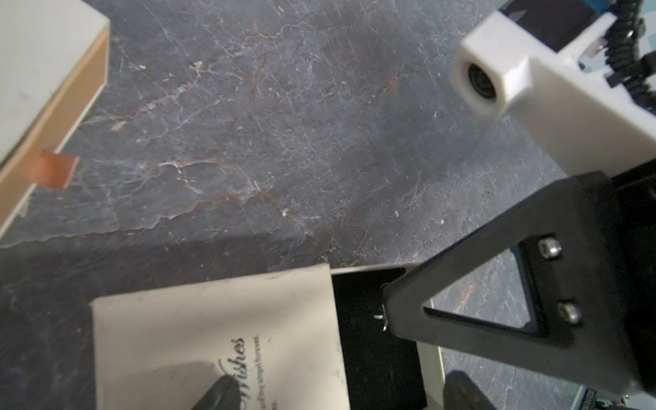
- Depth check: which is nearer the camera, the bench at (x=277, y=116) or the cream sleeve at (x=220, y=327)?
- The cream sleeve is closest.
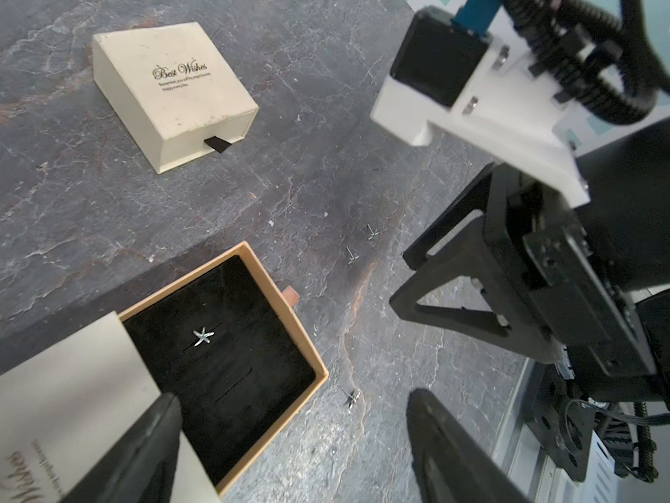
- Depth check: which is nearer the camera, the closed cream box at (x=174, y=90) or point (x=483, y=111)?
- Point (x=483, y=111) is closest.
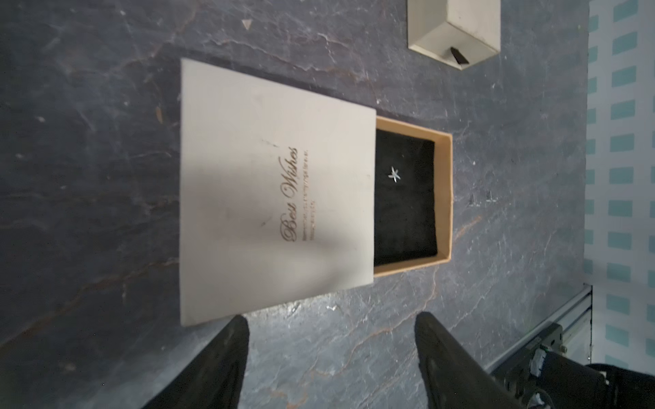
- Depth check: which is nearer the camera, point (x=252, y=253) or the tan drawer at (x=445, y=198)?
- Point (x=252, y=253) is closest.
